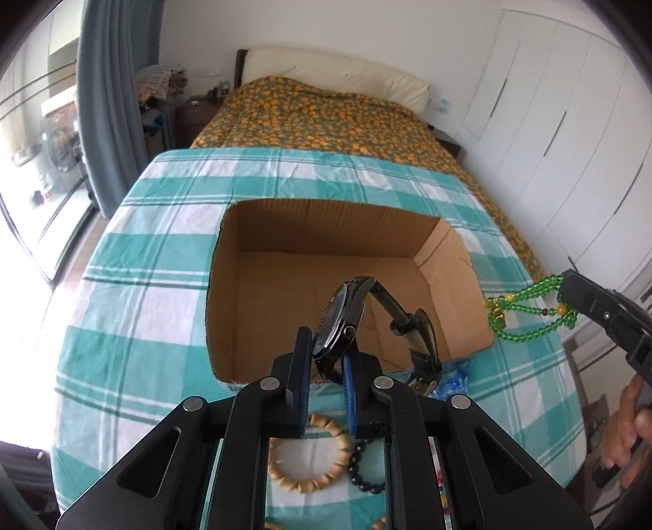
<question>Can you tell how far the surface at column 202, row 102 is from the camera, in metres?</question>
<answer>Roughly 1.635 m.</answer>
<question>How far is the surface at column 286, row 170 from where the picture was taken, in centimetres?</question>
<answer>Around 49.5 cm.</answer>
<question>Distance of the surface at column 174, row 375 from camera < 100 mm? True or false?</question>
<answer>False.</answer>
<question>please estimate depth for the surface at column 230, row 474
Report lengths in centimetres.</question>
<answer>Its depth is about 4.0 cm.</answer>
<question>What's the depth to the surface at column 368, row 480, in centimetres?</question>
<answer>About 18.6 cm.</answer>
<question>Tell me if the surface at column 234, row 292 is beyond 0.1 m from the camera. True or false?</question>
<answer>True.</answer>
